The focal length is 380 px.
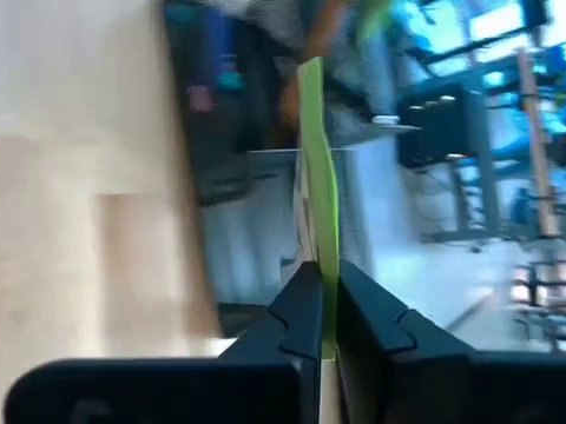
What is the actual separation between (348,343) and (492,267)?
4.071m

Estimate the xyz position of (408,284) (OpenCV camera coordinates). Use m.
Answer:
(0.838, 0.484, 2.540)

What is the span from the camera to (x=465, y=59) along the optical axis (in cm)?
272.5

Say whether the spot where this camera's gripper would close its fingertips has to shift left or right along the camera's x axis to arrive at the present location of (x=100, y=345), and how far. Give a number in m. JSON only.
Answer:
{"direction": "left", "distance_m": 0.097}

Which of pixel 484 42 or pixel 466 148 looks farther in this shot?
pixel 484 42

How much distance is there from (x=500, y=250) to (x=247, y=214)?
396.9 cm

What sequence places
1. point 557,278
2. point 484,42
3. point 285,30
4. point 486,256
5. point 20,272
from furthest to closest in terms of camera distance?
point 486,256 > point 557,278 > point 484,42 > point 285,30 > point 20,272

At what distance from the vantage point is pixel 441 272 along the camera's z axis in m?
3.068

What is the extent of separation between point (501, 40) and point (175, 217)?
119.13 inches

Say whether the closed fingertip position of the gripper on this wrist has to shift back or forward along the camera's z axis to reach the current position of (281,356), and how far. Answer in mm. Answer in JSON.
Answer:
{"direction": "back", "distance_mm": 50}

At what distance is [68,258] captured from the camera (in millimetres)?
171

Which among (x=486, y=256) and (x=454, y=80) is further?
(x=486, y=256)

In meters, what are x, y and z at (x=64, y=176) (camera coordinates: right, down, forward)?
(-0.098, -0.016, 0.173)

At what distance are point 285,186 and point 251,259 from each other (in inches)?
2.69

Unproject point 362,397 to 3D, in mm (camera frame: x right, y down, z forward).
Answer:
(15, 35, 71)

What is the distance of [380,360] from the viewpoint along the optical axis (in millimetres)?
62

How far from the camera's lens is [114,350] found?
0.597 ft

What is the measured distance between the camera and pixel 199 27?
0.246 meters

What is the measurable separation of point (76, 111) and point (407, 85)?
2991mm

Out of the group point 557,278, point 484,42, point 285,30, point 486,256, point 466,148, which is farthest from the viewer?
point 486,256

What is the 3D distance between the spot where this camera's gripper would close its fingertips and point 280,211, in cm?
18.2

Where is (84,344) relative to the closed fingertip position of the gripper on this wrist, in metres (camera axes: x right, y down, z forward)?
(-0.102, 0.040, 0.063)

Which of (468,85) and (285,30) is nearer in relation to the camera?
(285,30)

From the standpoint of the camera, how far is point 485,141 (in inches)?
92.46

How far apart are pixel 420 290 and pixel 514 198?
951mm

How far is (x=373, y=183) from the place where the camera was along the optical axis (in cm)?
230.7

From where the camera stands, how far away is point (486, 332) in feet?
10.339
